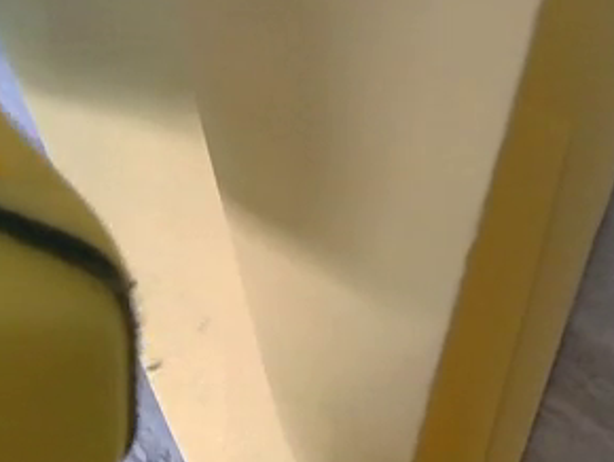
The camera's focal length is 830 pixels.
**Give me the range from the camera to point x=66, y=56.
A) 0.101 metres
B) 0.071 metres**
A)

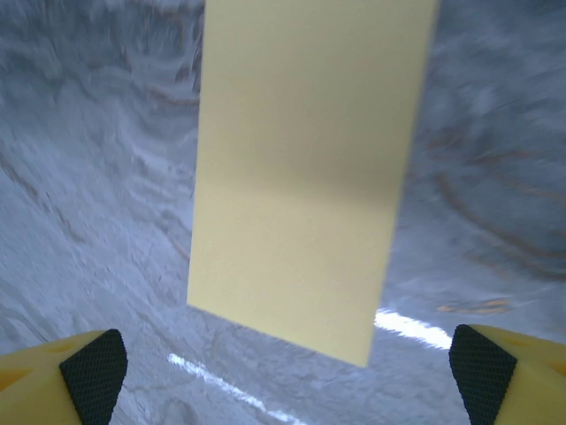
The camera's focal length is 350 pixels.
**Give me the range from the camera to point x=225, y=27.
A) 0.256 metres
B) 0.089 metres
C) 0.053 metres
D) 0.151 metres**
D)

